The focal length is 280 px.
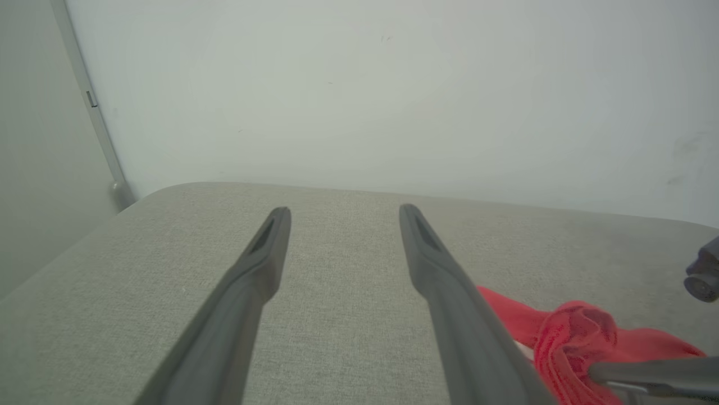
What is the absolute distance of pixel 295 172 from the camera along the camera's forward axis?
27.02 inches

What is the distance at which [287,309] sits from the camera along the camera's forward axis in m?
0.259

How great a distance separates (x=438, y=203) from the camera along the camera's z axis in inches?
18.44

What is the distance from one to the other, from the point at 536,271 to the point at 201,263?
386 mm

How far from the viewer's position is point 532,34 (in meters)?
0.514

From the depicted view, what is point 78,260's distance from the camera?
1.020ft

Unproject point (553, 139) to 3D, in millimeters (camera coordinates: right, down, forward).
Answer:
(435, -119, 606)

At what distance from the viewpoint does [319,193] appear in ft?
1.582

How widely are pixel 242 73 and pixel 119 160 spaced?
43.2 cm

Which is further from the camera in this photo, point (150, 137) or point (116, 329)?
point (150, 137)

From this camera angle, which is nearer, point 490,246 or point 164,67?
point 490,246

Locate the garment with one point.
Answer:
(572,332)

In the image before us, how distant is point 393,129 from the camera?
2.026 ft

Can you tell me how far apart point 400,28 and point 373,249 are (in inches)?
16.89

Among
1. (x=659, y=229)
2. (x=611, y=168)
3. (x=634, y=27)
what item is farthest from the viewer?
(x=611, y=168)

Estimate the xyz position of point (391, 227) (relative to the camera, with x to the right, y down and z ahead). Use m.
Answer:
(0.047, 0.048, 0.387)

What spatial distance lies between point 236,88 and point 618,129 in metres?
0.845

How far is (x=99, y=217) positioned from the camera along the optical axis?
668 mm
